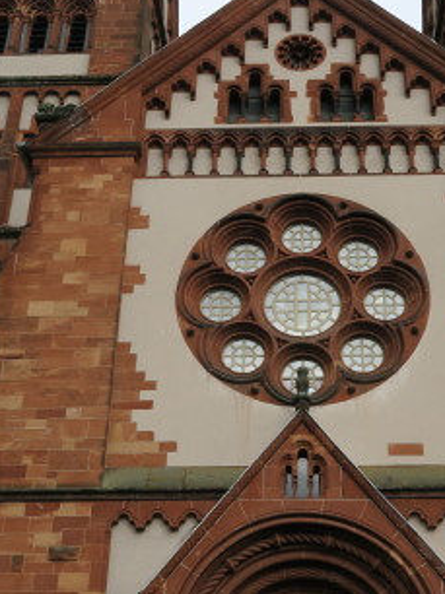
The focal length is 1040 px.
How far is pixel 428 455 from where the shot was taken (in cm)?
1497

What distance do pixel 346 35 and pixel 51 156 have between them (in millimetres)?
6264

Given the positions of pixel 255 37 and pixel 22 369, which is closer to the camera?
pixel 22 369

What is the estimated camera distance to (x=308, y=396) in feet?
50.1

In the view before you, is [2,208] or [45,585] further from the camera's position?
[2,208]

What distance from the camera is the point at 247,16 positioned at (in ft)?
67.3

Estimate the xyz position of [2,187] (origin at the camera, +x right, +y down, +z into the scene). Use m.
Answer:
(-4.42, -2.20, 21.49)

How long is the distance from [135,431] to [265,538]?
2.76m

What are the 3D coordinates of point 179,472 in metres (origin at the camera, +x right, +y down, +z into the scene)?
(-0.62, 2.56, 15.05)

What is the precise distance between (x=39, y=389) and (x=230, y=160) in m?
5.58

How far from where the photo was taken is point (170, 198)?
1810cm

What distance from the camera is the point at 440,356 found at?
52.3ft

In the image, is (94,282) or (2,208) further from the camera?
(2,208)

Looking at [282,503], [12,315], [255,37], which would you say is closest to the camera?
[282,503]

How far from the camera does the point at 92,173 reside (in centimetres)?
1821

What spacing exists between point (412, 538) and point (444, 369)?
10.4 ft

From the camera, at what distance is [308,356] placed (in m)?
16.5

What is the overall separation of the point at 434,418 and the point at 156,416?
13.7 feet

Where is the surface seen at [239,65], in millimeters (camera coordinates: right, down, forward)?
(345, -4386, 19972)

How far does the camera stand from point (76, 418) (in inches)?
611

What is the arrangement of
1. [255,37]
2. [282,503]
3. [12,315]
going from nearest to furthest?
[282,503] → [12,315] → [255,37]

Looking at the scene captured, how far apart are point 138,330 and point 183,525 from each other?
11.4ft

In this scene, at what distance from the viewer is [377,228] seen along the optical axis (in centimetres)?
1756
